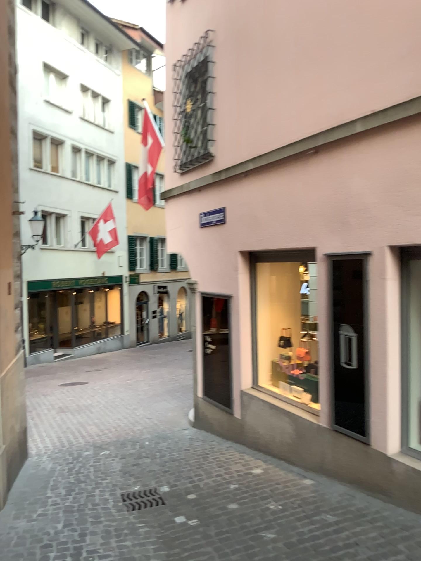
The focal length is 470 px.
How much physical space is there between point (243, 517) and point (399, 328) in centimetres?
201

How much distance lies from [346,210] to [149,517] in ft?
10.4

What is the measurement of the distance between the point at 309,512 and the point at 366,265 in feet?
6.86

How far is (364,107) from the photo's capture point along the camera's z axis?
13.0ft

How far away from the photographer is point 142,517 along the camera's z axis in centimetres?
398

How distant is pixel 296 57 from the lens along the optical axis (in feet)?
15.5

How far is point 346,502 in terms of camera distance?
392cm

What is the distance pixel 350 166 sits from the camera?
13.5 ft

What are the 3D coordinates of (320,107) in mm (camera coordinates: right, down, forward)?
(1029, -1623, 4414)

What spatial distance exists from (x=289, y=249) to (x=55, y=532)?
334 cm

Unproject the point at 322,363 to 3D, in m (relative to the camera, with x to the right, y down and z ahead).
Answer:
(1.07, 0.82, 4.50)

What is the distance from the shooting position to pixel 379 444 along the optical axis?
3984 mm

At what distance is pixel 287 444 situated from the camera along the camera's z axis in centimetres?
500

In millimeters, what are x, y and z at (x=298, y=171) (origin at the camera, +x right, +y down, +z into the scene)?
(884, -1099, 4750)

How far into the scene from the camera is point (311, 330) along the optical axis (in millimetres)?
4707

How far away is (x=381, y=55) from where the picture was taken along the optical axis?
3791 millimetres
